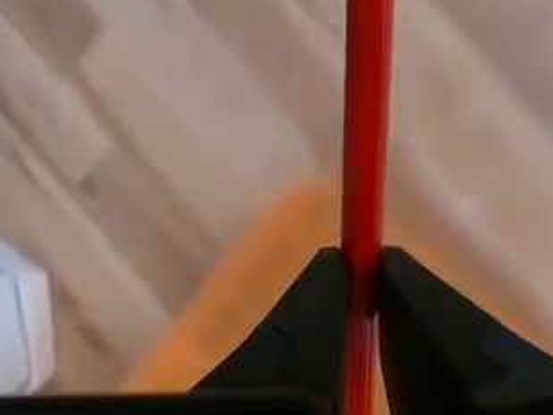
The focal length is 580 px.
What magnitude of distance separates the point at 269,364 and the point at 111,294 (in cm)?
30.8

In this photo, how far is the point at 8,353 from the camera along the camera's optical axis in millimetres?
332

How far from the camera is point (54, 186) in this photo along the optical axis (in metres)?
0.353

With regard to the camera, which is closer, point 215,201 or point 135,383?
point 215,201

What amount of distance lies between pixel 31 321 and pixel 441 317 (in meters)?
0.321

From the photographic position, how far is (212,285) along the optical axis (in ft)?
1.101

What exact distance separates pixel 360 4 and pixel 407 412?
6.2 cm

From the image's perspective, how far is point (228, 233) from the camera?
1.073 feet

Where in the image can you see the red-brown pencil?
(367, 65)

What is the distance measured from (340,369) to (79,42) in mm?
312

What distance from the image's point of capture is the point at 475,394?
59 mm

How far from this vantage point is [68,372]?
373 millimetres

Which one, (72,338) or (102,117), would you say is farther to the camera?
(72,338)

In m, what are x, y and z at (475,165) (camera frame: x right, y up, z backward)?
(0.100, 0.021, -0.284)

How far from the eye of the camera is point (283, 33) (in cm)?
29.8

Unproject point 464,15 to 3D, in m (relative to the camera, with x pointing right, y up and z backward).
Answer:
(0.092, 0.094, -0.272)

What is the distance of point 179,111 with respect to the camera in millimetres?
322

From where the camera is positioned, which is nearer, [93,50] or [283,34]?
[283,34]
